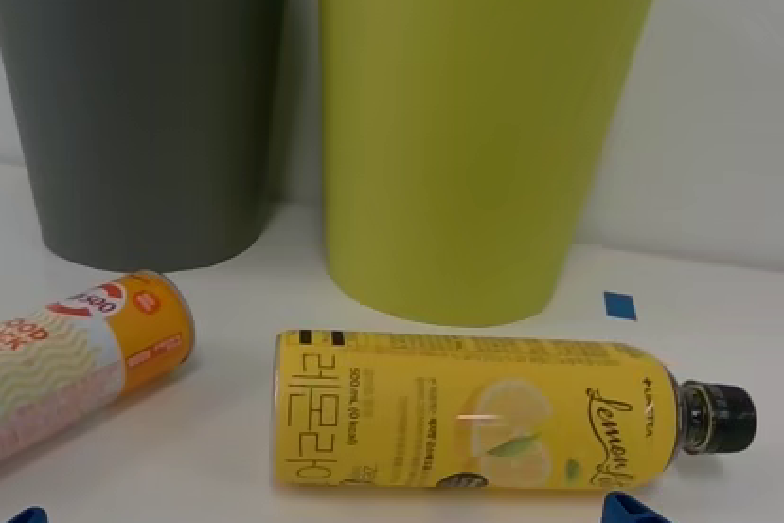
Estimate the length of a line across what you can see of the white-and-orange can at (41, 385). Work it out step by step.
Actual size ≈ 5.4 cm
Opposite edges: (12, 318), (62, 431)
Apparent size = sqrt((62 - 12)^2 + (431 - 318)^2) = 124 px
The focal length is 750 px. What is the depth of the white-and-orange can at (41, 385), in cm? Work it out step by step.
Depth = focal length * actual size / apparent size = 750 * 5.4 / 124 = 32.7 cm
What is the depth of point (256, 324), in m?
0.441
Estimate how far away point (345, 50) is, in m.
0.406
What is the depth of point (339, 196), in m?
0.459
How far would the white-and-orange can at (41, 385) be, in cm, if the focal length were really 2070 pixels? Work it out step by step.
Depth = focal length * actual size / apparent size = 2070 * 5.4 / 124 = 90.1 cm
